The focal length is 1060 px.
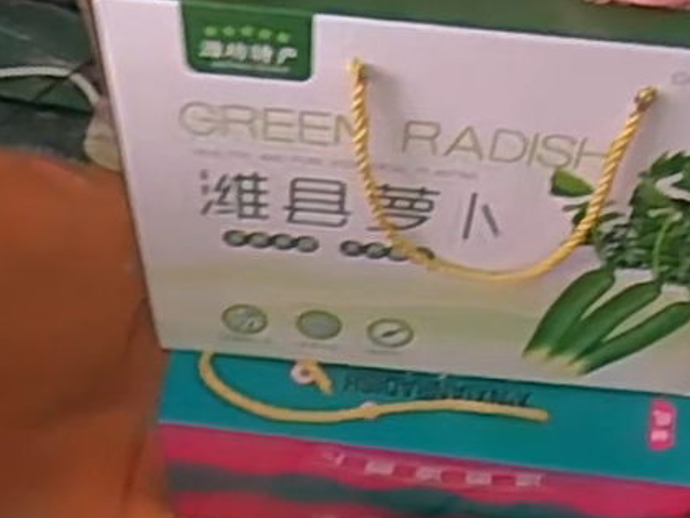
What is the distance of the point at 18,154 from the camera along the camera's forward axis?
3.058ft

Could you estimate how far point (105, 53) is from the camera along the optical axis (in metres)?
0.48

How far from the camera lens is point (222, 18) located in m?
0.47

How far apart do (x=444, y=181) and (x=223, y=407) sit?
211 mm

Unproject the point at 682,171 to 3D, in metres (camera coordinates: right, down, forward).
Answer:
(0.162, -0.042, 0.513)

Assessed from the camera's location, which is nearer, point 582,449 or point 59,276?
point 582,449

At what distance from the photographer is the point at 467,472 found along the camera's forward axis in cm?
64.3

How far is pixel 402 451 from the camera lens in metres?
0.65

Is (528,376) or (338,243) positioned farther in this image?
(528,376)

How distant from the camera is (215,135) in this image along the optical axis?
0.52 m

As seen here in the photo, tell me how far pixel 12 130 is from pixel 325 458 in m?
0.47

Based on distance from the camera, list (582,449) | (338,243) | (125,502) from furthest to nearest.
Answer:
(125,502), (582,449), (338,243)

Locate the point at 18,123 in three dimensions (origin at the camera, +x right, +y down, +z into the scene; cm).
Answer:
(-28.4, -11.6, 94.9)

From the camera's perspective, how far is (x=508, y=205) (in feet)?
1.77

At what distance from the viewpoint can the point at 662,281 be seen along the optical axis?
1.886 ft

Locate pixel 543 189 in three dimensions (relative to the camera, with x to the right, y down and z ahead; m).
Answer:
(0.098, -0.034, 0.531)

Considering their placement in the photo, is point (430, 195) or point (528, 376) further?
point (528, 376)

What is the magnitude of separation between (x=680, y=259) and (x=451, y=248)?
12.2 cm

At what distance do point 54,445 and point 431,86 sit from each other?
0.44 m

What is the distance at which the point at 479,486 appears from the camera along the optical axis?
2.109ft

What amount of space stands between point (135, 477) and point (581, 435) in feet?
1.05

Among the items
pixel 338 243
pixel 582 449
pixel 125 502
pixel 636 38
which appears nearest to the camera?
pixel 636 38

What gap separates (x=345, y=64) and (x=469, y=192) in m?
0.10
